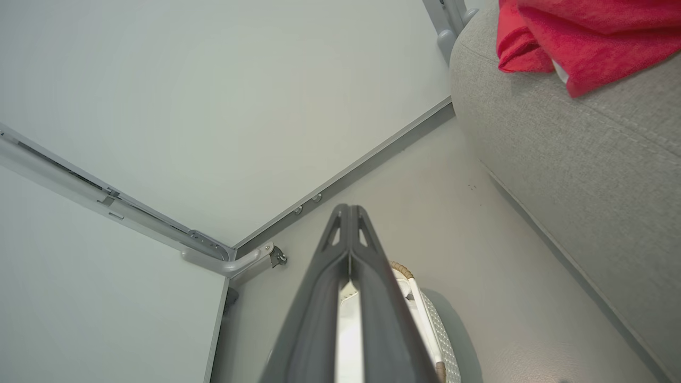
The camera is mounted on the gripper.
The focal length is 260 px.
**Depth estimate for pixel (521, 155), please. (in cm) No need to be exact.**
28 centimeters

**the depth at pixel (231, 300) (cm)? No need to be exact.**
90 centimeters

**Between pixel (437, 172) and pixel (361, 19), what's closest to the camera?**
pixel (361, 19)

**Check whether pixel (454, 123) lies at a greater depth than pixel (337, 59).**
yes

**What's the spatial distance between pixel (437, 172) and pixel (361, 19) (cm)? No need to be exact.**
40 centimeters

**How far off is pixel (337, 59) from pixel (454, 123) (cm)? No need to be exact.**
37 centimeters

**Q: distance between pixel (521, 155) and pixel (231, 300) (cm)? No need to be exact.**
95 centimeters

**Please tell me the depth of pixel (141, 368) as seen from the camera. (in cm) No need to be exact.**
56 centimeters

